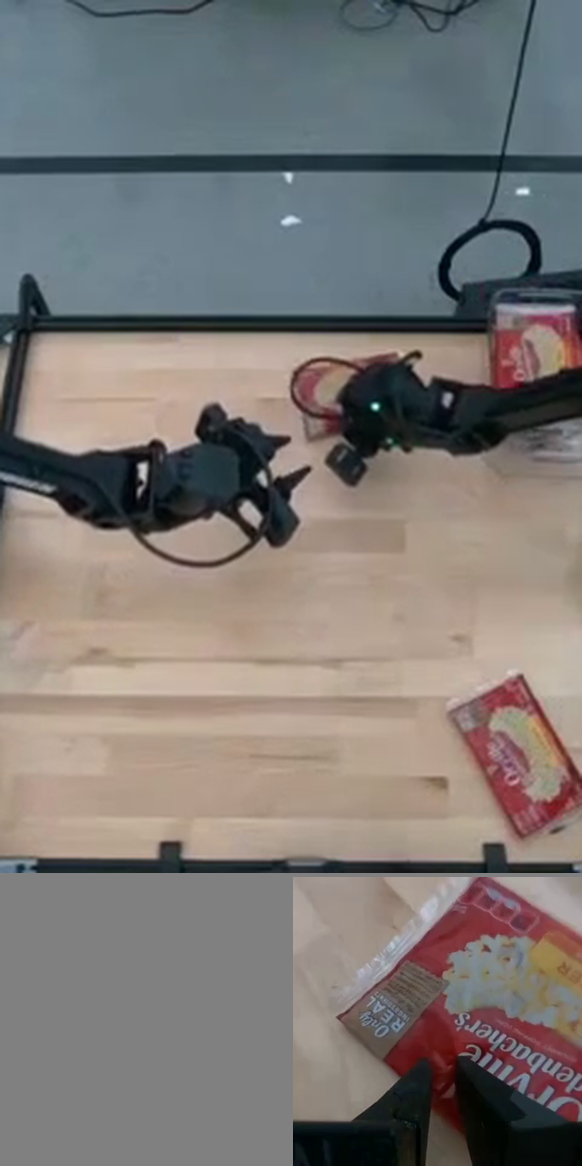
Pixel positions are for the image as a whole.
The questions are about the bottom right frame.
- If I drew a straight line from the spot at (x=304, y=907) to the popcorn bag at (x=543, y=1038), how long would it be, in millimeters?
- around 135 millimeters
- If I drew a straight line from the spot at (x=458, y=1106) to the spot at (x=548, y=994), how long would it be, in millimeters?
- around 65 millimeters
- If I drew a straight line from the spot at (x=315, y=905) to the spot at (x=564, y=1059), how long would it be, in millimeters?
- around 142 millimeters
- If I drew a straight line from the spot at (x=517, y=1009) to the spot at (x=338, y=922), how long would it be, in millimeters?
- around 98 millimeters
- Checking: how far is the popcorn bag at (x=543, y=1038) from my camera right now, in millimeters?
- around 115 millimeters
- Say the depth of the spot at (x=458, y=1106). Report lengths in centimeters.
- around 10.0 centimeters
